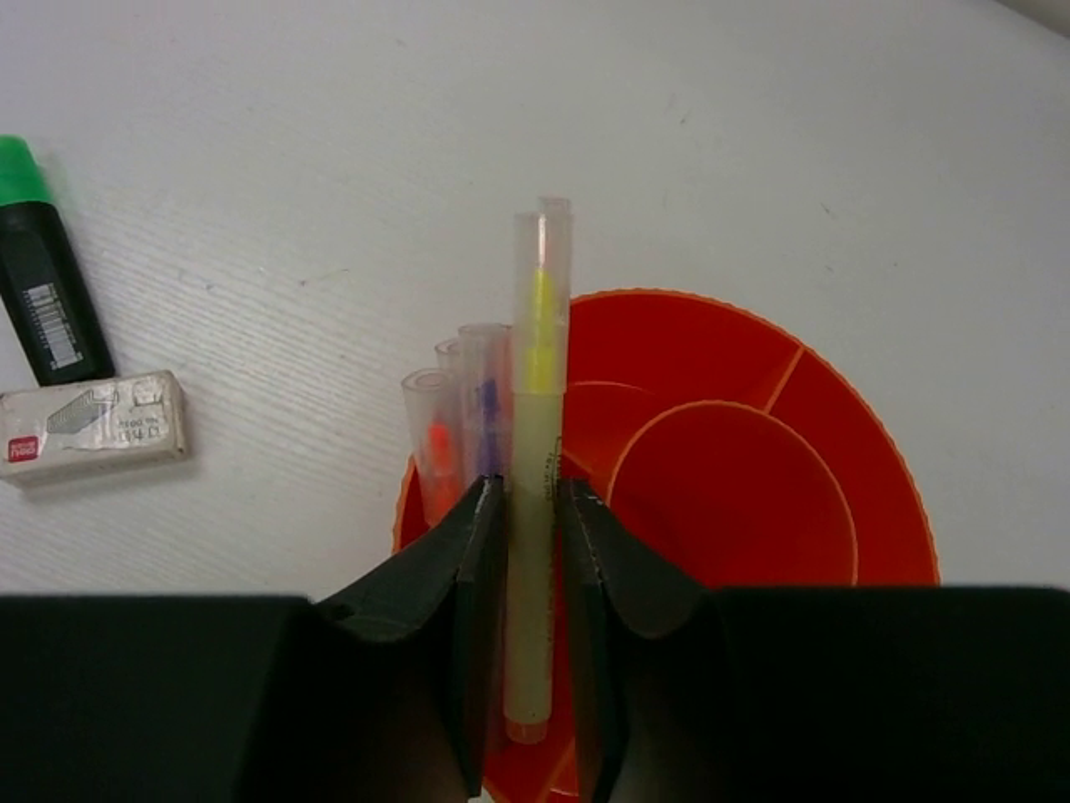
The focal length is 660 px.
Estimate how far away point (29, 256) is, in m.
0.23
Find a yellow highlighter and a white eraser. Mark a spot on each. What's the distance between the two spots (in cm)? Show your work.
Yellow highlighter: pixel (544, 233), depth ≈ 14.8 cm
White eraser: pixel (64, 430), depth ≈ 21.8 cm
Offset across the image ≈ 16.6 cm
Depth offset = 21.8 − 14.8 = 7.0 cm
Straight-line distance = √(offset across the image² + depth offset²) = √(16.6² + 7.0²) = 18.0 cm
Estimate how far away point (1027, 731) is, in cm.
2.9
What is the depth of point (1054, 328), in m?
0.35
